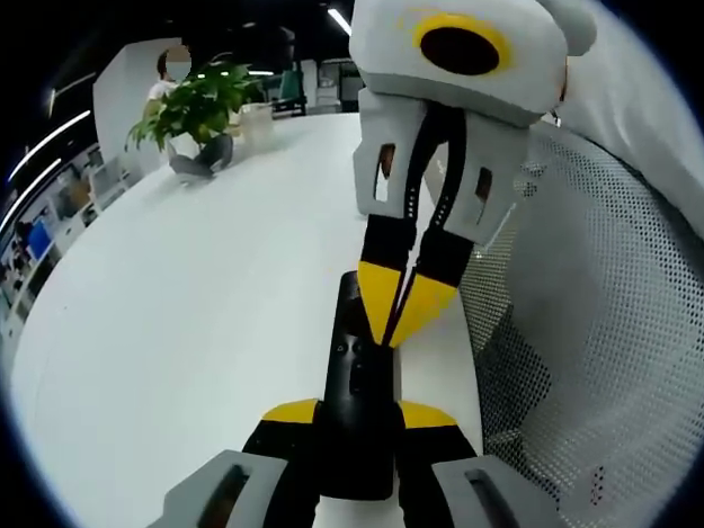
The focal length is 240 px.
[request] How far does the camera sit from the green leafy potted plant at pixel (197,112)? (in inches)
[reply] Close to 15.5 inches.
[request] Would you say the wide white table at pixel (192,320) lies more than 3 inches from where the camera is?
[reply] yes
[request] So how far away from us is the spot at pixel (223,276) in this picture? (in inches)
[reply] I'd estimate 8.1 inches.
[request] Please tell me the depth of the spot at pixel (431,276) as seen from the camera. (in inches)
[reply] Maybe 4.2 inches.
[request] If you measured straight from the spot at pixel (359,340) to the green leafy potted plant at pixel (197,112) with a ruler, what would you get? (in inches)
[reply] Estimated: 24.3 inches.
[request] Checking: how far is the spot at pixel (270,134) from my camera right now? (in inches)
[reply] Approximately 21.0 inches.
[request] Which one is farther, camera-wise: the spot at pixel (246,405) or the spot at pixel (190,359)?
[reply] It would be the spot at pixel (190,359).
[request] How far from the camera would you say the spot at pixel (359,340) is? (in inches)
[reply] The camera is 5.5 inches from the spot at pixel (359,340).
